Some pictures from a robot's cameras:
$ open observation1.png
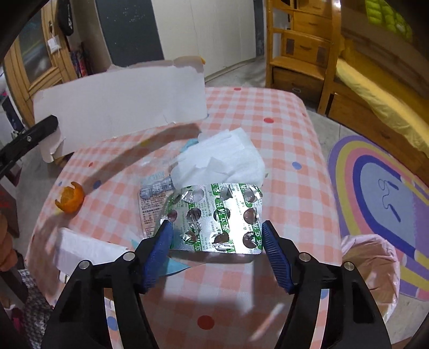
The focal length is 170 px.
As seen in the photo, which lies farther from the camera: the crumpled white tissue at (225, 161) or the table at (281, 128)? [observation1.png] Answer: table
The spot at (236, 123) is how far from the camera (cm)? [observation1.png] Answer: 22.1
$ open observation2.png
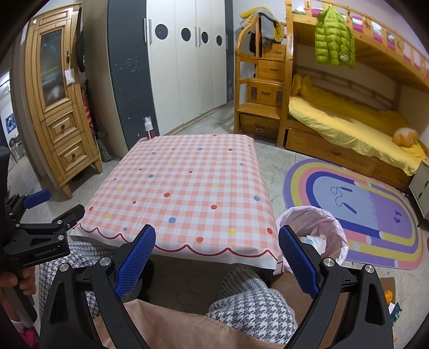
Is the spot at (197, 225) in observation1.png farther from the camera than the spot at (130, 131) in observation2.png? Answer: No.
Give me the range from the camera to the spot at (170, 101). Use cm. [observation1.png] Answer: 16.7
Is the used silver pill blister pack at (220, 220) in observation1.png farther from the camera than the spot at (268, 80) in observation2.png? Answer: No.
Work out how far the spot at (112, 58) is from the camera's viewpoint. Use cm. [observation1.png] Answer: 60.7
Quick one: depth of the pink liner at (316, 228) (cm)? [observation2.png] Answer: 51.5
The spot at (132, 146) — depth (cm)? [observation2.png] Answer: 123.5
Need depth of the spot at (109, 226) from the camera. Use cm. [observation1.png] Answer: 14.4
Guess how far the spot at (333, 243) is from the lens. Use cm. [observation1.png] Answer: 12.2
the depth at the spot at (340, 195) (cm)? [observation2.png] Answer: 91.0
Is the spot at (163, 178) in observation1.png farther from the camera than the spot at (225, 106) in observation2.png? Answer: No.
